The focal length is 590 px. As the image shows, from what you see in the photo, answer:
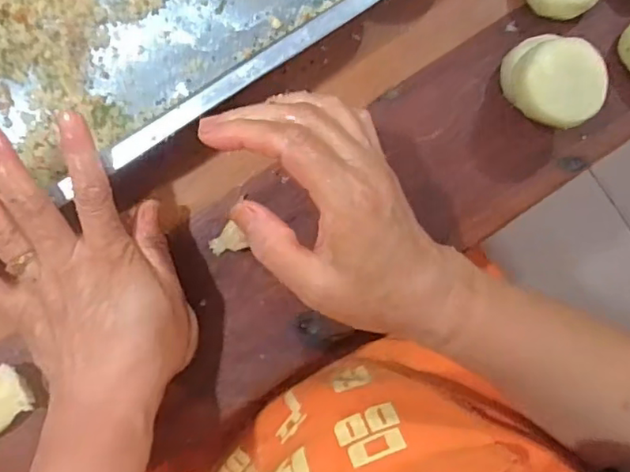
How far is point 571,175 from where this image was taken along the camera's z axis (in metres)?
0.391

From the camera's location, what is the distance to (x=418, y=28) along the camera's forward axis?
391 millimetres

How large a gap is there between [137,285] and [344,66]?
0.639 feet

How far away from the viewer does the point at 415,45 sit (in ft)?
1.283

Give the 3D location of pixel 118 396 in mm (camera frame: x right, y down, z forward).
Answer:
(-101, 82, 328)

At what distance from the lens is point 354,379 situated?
0.420 m

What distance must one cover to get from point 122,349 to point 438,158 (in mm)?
222

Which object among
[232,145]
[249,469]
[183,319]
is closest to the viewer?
[232,145]

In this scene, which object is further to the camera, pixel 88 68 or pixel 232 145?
pixel 88 68

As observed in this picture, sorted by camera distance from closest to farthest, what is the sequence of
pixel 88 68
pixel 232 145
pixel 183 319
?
1. pixel 232 145
2. pixel 183 319
3. pixel 88 68

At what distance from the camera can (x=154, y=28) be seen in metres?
0.391

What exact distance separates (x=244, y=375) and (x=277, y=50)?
209 millimetres

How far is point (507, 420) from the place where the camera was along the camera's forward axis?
377 mm

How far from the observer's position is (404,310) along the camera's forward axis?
293 millimetres

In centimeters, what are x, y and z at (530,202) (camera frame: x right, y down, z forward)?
(14.5, -2.4, 38.6)

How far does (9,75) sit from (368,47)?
0.786 ft

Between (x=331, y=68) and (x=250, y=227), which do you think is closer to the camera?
(x=250, y=227)

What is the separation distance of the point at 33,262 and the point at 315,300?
0.170 metres

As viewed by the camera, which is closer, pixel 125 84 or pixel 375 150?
pixel 375 150

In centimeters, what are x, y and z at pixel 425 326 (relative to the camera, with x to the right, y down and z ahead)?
(5.7, 4.4, 30.1)

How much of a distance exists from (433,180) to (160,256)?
0.589ft

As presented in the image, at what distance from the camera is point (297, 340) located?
397 millimetres

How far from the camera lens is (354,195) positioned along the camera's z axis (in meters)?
0.268
